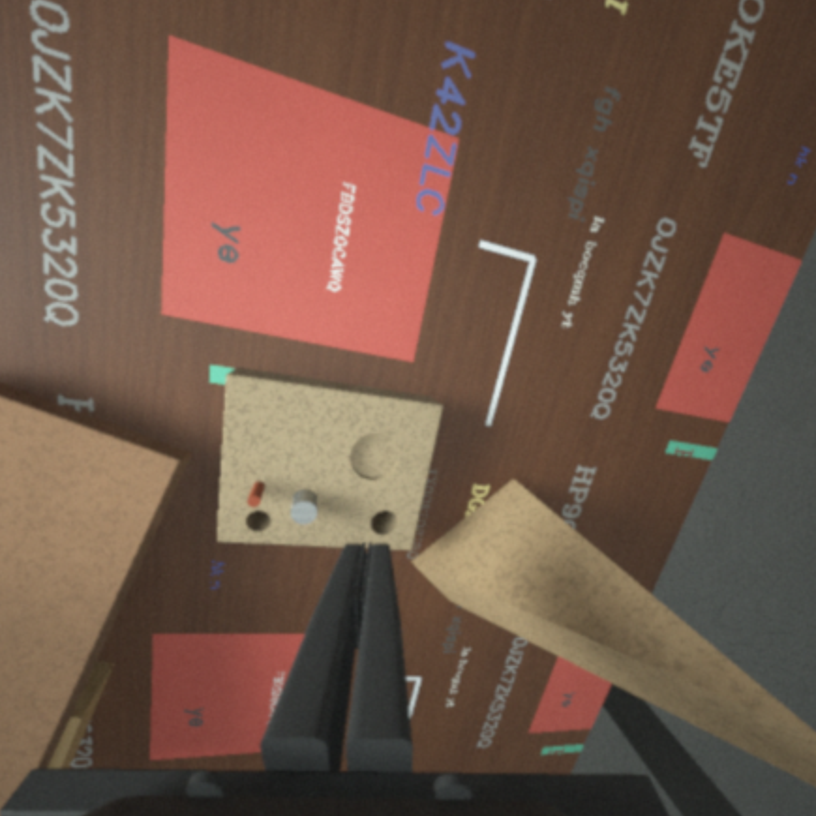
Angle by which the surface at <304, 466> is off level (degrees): 0
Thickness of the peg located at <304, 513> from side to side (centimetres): 1.1
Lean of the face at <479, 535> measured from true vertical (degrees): 0
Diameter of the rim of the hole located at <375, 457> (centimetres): 2.2
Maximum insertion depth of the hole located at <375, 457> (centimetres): 0.3
